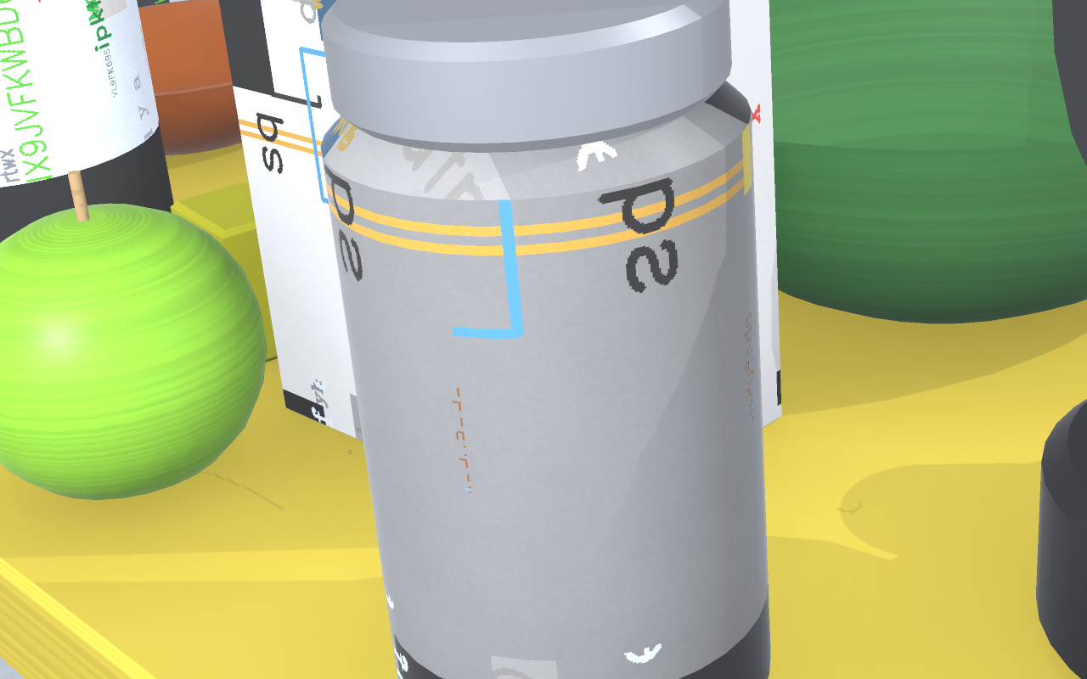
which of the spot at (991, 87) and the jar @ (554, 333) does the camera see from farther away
The spot at (991, 87)
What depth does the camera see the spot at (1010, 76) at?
Roughly 498 millimetres
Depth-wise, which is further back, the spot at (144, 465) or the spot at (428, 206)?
The spot at (144, 465)
